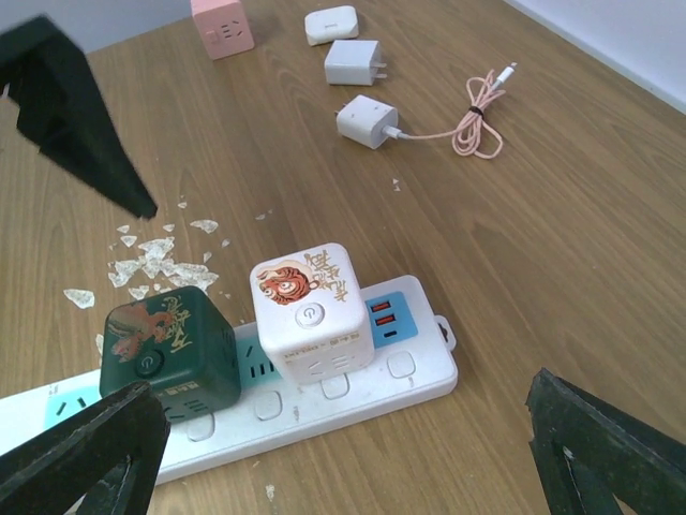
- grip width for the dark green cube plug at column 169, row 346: 0.08 metres.
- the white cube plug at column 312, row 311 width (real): 0.06 metres.
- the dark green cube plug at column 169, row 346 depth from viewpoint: 0.21 metres.
